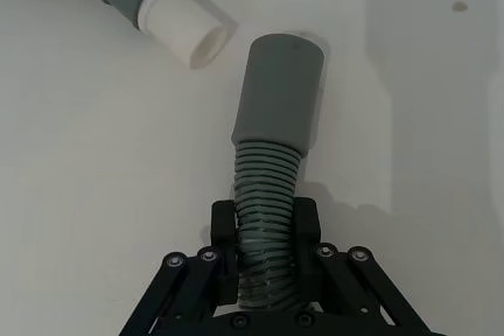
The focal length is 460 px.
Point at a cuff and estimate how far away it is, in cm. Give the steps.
Pixel: (278, 86)
Edge pixels: (270, 142), (292, 34)
Size in pixels = √((292 − 270)² + (142 − 34)²) = 110 px
True size ≈ 4.2 cm
Distance from the camera = focal length × true size / size in pixels = 460 × 4.2 / 110 = 17.6 cm
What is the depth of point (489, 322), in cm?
15.1
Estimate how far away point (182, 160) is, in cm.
17.9
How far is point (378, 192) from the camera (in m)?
0.164
